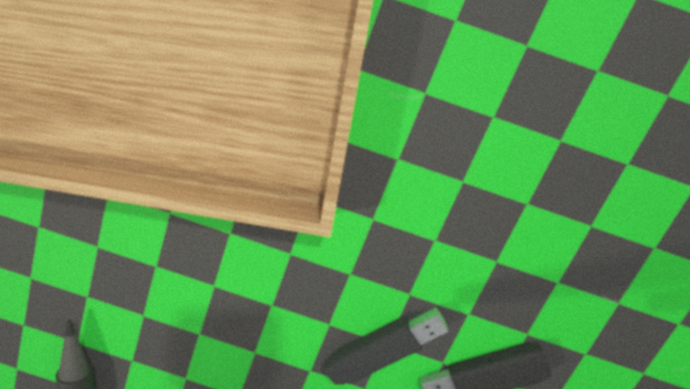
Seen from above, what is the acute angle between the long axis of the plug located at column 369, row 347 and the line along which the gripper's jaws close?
33°.
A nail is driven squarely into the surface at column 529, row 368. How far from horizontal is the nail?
88°.
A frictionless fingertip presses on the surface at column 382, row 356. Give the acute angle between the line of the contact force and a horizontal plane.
90°.
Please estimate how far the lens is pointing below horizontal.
70°.
